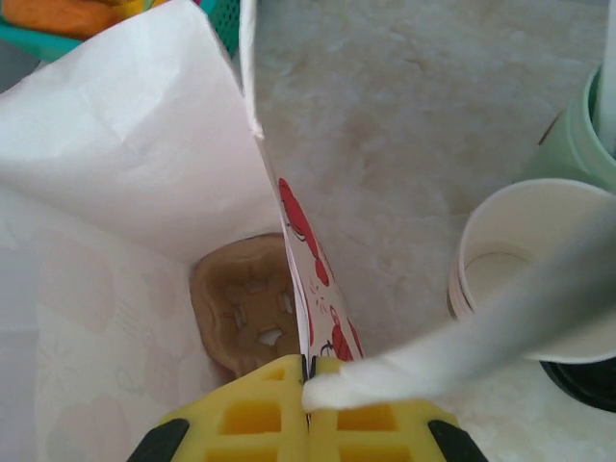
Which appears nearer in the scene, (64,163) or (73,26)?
(64,163)

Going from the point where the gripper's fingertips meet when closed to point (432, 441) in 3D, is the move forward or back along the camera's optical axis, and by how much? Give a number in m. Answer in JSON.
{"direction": "back", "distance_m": 0.036}

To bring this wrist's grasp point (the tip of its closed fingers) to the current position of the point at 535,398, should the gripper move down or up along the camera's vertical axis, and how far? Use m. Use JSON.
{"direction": "down", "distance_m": 0.094}

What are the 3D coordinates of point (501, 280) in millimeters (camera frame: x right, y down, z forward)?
(144, 34, 280)

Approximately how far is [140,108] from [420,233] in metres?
0.264

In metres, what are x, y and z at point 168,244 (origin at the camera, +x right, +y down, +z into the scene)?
(-0.100, 0.007, 0.271)

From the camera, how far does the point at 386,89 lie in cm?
40.4

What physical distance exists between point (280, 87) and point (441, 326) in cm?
30.9

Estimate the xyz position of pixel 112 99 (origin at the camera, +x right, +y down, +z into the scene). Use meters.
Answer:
(-0.082, -0.057, 0.157)

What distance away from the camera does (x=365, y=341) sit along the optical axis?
0.336 metres

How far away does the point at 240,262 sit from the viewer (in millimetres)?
301

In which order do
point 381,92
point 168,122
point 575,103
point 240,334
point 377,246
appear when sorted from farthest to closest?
1. point 381,92
2. point 377,246
3. point 240,334
4. point 575,103
5. point 168,122

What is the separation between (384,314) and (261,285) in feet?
0.373

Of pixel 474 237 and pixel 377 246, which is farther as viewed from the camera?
pixel 377 246

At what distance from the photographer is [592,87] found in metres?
0.203

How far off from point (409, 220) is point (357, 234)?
0.165 ft

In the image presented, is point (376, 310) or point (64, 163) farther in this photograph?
point (376, 310)

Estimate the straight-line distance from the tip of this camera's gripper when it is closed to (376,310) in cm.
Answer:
25.8

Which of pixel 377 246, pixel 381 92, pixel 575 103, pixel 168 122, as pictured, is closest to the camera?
pixel 168 122

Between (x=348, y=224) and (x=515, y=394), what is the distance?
199 millimetres

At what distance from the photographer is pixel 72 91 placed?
0.493 ft

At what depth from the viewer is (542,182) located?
18.8 cm

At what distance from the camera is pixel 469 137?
36.8 cm

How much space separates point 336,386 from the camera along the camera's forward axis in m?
0.075

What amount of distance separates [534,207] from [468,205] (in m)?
0.147

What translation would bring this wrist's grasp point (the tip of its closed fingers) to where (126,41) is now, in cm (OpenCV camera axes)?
(-6.8, -10.7, 4.5)

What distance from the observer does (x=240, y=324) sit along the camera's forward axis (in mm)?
310
